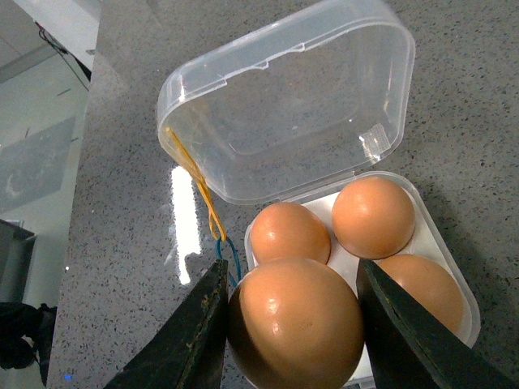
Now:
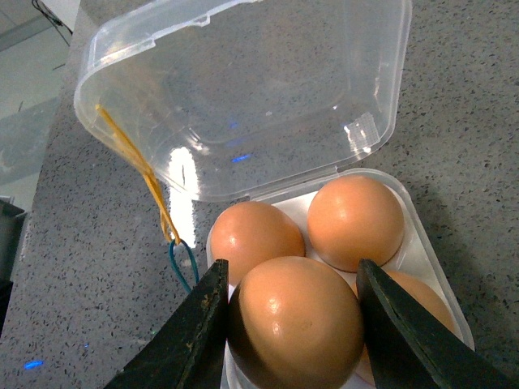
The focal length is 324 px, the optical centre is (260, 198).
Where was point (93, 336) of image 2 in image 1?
[140, 335]
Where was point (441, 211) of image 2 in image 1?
[446, 205]
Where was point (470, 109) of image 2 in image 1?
[465, 116]
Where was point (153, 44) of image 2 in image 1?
[226, 83]
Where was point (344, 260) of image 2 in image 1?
[365, 249]
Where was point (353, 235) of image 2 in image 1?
[373, 226]
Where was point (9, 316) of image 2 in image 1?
[58, 322]
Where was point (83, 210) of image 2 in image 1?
[119, 223]
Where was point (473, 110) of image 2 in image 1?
[467, 117]
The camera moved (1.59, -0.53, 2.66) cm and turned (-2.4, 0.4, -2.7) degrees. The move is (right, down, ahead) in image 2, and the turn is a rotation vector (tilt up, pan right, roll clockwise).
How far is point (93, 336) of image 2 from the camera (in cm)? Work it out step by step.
Same point in image 1: (140, 335)
Lens distortion: small
With the camera's turn undone = (140, 335) rotated by (2.4, -0.4, 2.7) degrees = (133, 314)
Disparity in x = 133 - 93 = 40 px
Pixels from centre = 133 - 260 = -127 px
Depth = (focal length · move right - pixels from centre · move ahead) / disparity = (324 · 1.59 - (-127) · 2.66) / 40 = (515.16 - (-337.82)) / 40 = 852.98 / 40 = 21.3 cm
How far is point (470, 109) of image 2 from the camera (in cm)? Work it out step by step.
Same point in image 1: (465, 116)
Lens distortion: small
With the camera's turn undone = (465, 116) rotated by (2.4, -0.4, 2.7) degrees = (468, 112)
Disparity in y = 112 - 109 = 3 px, too small to triangulate
Estimated depth ≈ 19.8 cm
